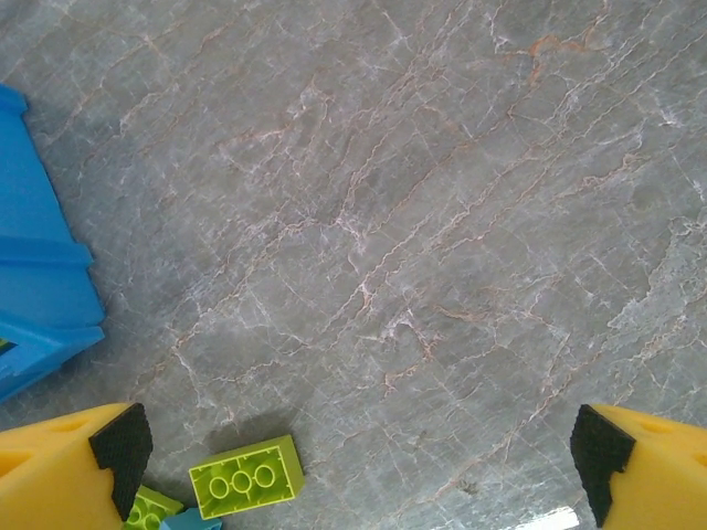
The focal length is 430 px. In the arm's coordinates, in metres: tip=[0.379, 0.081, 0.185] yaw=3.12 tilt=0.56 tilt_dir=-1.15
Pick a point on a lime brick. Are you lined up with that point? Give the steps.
Lime brick: pixel (245, 474)
Going straight down, the gripper lands at: (433, 333)
Offset right in the image ≈ -0.111 m
Offset up in the image ≈ -0.084 m
Image right, in the arm's axes = (cos(yaw), sin(yaw)) = (cos(3.12), sin(3.12)) = (-1.000, 0.022)
Image up, in the arm's axes = (-sin(yaw), cos(yaw)) = (-0.022, -1.000)
Move = offset right × image right + offset up × image up = -0.111 × (-1.000, 0.022) + (-0.084) × (-0.022, -1.000) = (0.113, 0.082) m
Goal = tip + move = (0.379, 0.081) + (0.113, 0.082) = (0.492, 0.163) m
Distance to move = √(0.113² + 0.082²) = 0.140 m
Lined up (within 0.02 m)? 0.140 ≥ 0.02, so no
